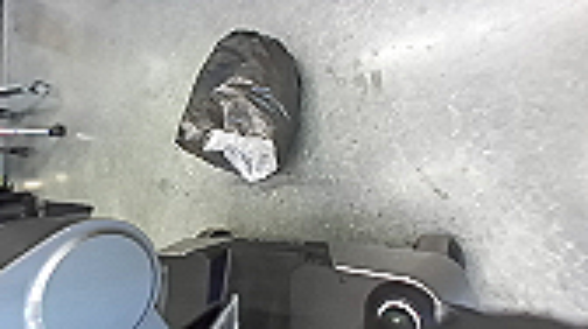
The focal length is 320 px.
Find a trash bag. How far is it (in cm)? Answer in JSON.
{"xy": [239, 120], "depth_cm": 68.2}
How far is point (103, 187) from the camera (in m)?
1.380
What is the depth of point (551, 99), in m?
0.559
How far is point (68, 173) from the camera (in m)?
1.578
